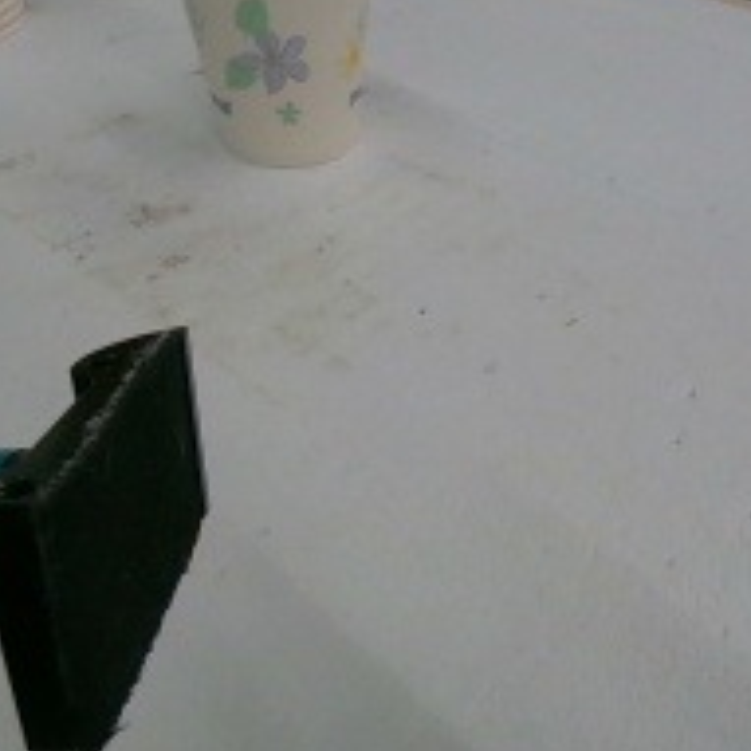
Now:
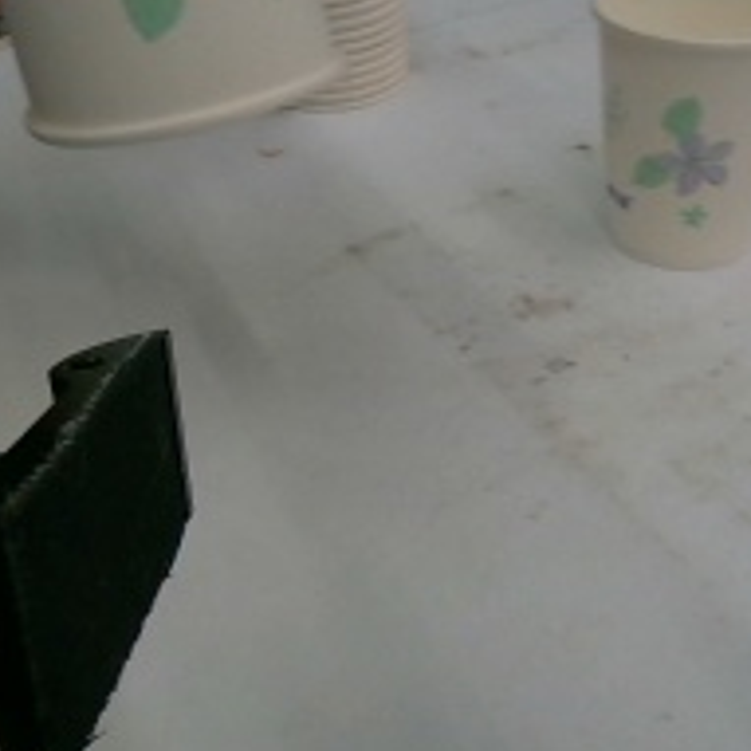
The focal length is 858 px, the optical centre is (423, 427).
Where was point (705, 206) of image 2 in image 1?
[296, 102]
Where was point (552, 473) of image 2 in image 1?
hidden
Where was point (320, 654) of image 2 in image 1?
out of view
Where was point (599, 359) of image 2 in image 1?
[212, 252]
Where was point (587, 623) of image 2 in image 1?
hidden
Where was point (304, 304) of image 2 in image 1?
out of view
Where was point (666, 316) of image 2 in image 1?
[277, 208]
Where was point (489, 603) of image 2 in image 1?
hidden
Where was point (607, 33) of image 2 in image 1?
out of view
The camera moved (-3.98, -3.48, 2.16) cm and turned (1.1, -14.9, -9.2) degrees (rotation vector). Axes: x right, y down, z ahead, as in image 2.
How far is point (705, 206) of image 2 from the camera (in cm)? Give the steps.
Same point in image 1: (296, 102)
Lens distortion: small
With the camera's turn undone = (296, 102) rotated by (-1.1, 14.9, 9.2) degrees = (572, 122)
Parallax in x = 572 - 705 = -133 px
Pixels from centre = 572 - 423 = 149 px
Depth = (focal length * move right - pixels from centre * move ahead) / parallax = (858 * (-3.98) - 149 * 2.16) / (-133) = (-3414.84 - 321.84) / (-133) = -3736.68 / (-133) = 28.1 cm
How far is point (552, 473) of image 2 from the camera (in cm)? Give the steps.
Same point in image 1: hidden, so can't triangulate
Depth ≈ 23.2 cm
